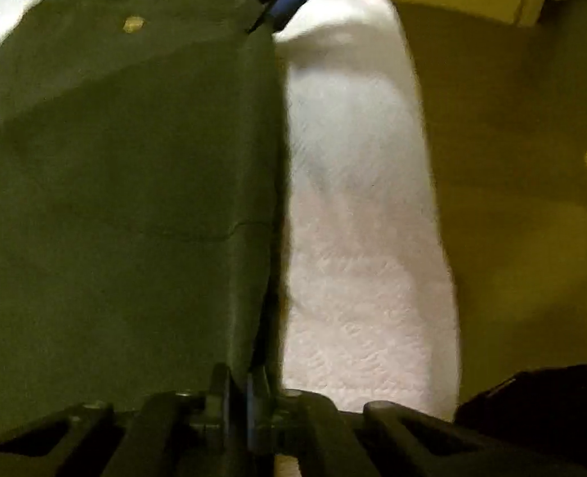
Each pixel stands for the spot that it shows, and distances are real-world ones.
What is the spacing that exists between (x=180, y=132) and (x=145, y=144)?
23 millimetres

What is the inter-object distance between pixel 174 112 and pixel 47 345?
16.4 centimetres

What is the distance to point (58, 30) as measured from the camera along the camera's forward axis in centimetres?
31.3

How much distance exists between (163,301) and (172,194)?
65mm

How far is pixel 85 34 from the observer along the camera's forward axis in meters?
0.312

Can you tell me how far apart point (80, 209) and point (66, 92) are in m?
0.112

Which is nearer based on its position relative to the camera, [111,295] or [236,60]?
[111,295]

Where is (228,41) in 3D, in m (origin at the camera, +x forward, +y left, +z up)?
(0.288, 0.045, 0.149)

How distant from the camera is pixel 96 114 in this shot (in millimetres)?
255

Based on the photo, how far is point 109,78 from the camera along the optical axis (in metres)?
0.273

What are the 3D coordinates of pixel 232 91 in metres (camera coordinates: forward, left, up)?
(0.266, 0.038, 0.099)

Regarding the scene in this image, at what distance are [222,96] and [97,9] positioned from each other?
0.213m

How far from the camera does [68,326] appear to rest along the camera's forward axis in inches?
7.40

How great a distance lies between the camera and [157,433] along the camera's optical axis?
3.11 inches

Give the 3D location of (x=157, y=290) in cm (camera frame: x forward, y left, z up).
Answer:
(20.2, 6.9, -2.5)

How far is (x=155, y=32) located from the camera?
302 millimetres

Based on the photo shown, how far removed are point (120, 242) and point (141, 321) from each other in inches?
1.89

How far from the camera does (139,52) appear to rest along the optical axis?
28.9 centimetres

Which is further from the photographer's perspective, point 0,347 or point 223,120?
point 223,120

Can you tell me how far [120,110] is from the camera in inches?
10.16
